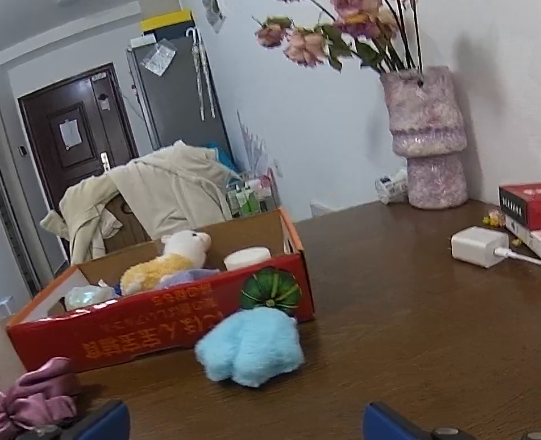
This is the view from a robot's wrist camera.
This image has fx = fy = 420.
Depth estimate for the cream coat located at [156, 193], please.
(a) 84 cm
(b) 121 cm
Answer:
(b) 121 cm
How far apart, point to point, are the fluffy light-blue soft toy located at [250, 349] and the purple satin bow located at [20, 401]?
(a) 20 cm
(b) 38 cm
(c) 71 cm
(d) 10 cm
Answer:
(a) 20 cm
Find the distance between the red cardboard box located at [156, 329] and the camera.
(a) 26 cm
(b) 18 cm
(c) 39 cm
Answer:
(c) 39 cm
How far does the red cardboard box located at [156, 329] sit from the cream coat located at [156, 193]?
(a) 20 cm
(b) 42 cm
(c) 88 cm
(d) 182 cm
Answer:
(c) 88 cm
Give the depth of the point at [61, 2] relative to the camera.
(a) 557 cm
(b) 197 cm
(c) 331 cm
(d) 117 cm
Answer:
(c) 331 cm
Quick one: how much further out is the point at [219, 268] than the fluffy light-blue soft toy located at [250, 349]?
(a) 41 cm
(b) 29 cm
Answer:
(b) 29 cm
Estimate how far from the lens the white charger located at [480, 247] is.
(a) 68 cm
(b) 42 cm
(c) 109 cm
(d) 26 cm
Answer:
(b) 42 cm
